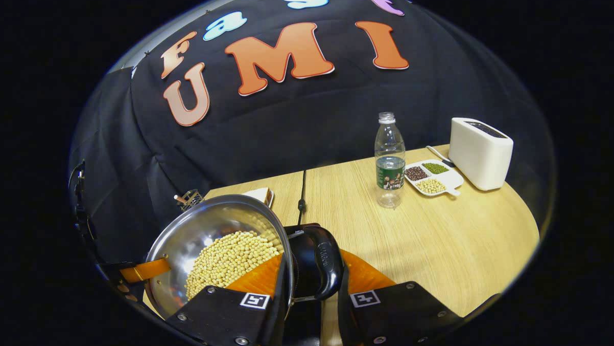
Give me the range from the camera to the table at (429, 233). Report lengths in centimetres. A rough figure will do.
24 cm.
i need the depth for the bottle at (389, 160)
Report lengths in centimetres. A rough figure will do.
29 cm.
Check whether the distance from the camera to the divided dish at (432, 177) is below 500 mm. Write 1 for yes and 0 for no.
1
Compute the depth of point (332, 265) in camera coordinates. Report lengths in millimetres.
99 mm.
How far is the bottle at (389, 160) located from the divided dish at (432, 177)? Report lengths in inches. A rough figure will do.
8 in.
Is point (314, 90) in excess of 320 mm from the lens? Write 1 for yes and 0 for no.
1
